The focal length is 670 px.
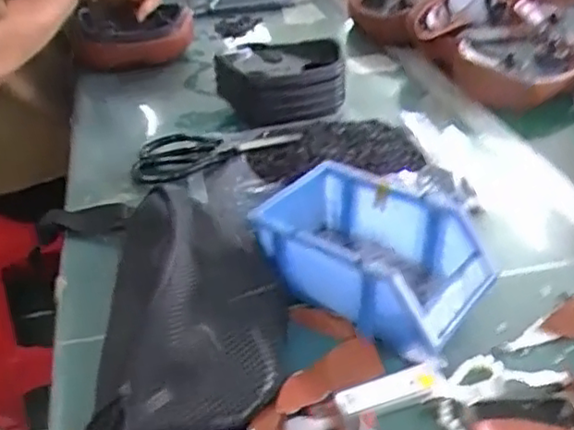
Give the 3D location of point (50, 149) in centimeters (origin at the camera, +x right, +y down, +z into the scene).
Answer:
(-37.8, -10.6, 105.0)

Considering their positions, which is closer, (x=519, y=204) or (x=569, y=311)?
(x=569, y=311)

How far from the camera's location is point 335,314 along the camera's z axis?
0.567m

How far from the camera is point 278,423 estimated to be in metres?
0.450

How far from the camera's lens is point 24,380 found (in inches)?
53.06

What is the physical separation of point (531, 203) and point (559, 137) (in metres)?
0.178

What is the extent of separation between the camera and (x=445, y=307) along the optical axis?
52.0 cm

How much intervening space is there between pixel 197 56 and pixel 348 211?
0.620 metres

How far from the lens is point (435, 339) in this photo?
1.643ft

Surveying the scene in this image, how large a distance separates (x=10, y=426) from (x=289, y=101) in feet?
3.094

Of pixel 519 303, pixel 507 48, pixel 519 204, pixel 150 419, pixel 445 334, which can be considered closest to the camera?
pixel 150 419

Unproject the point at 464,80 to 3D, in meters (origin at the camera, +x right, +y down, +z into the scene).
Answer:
(0.249, -0.189, 0.954)

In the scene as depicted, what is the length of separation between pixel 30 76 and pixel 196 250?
612mm

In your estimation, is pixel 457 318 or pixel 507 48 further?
pixel 507 48

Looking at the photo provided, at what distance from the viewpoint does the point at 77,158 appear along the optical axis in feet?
3.509

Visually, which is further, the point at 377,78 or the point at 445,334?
the point at 377,78

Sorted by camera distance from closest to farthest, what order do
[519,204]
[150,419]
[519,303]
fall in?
[150,419], [519,303], [519,204]

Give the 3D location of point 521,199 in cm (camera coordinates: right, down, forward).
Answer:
(30.7, -2.0, 89.6)

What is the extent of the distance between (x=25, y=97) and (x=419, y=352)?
0.803m

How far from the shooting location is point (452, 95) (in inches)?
39.06

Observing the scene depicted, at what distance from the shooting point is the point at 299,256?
0.541 m

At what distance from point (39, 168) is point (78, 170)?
0.066 meters

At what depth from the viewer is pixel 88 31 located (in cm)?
106.9
